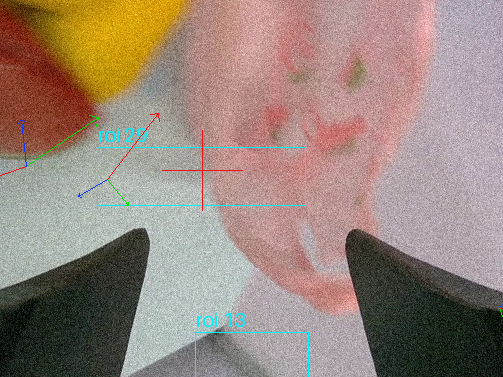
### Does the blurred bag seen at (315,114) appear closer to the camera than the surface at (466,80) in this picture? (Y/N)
Y.

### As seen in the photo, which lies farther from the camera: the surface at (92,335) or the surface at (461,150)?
The surface at (461,150).

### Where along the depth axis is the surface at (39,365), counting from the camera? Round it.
7 centimetres.

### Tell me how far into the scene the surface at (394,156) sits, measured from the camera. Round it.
62 centimetres.

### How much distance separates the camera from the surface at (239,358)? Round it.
77 centimetres.

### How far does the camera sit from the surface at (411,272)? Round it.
9 centimetres.

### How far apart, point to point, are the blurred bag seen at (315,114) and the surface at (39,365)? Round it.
41 centimetres.

